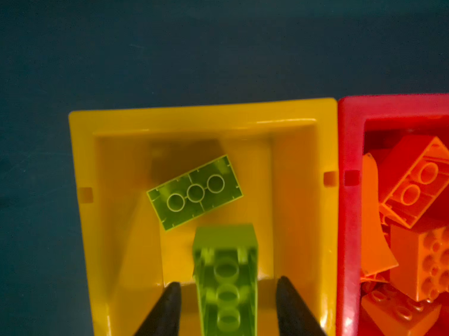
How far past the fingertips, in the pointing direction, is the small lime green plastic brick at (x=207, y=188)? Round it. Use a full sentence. Ignoring sideways offset, the small lime green plastic brick at (x=207, y=188) is ahead of the fingertips along the gripper's axis by 6 cm.
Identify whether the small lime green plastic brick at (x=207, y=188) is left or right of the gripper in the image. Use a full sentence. To reach the small lime green plastic brick at (x=207, y=188), the hand has to go left.
